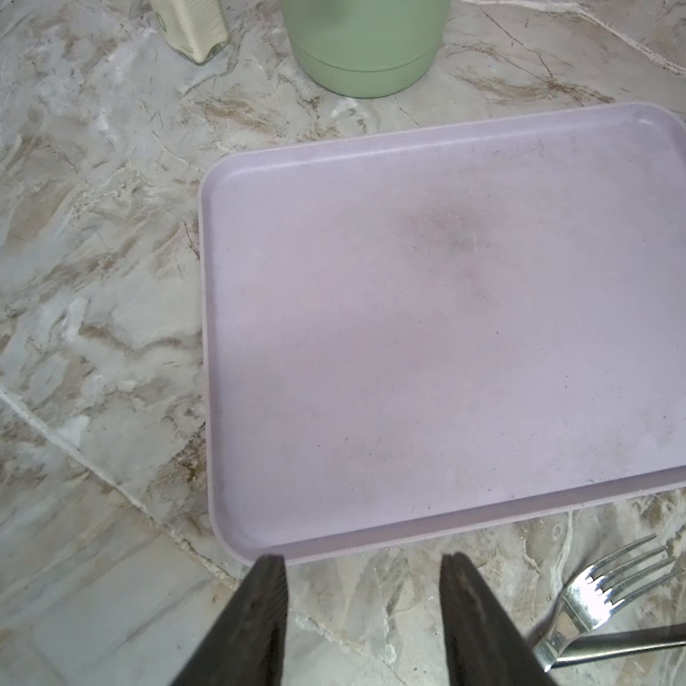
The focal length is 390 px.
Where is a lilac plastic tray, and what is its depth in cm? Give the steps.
Pixel: (498, 337)
Edges: (470, 123), (527, 516)
Size in the image = sqrt((527 - 470)^2 + (516 - 123)^2) = 397 px
Physical size: about 27.2 cm
Distance from the camera = focal length * physical size / size in the image = 390 * 27.2 / 397 = 26.7 cm
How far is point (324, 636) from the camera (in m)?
0.208
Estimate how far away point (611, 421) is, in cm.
24.3
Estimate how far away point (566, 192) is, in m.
0.295
